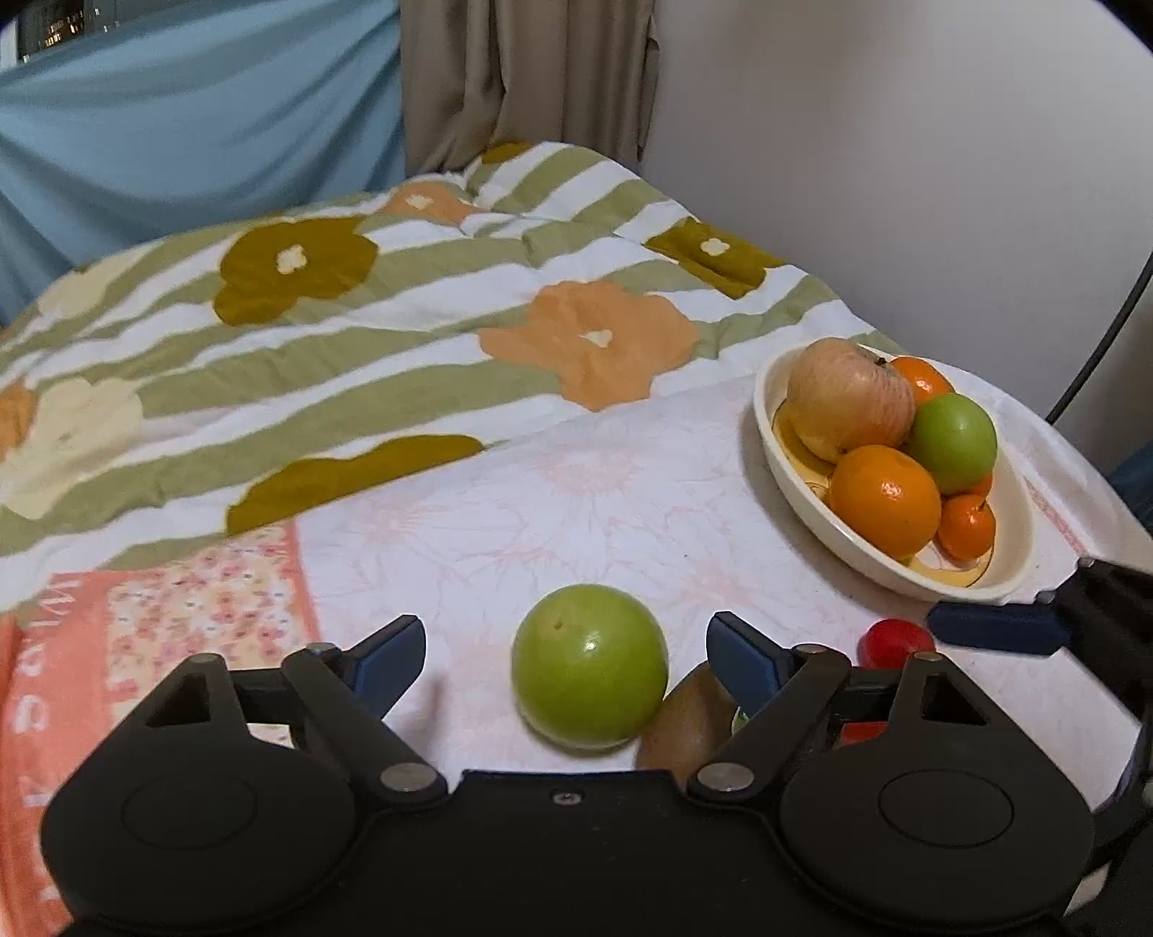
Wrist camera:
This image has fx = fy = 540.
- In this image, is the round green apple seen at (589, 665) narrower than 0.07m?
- Yes.
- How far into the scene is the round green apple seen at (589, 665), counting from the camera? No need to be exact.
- 15cm, roughly.
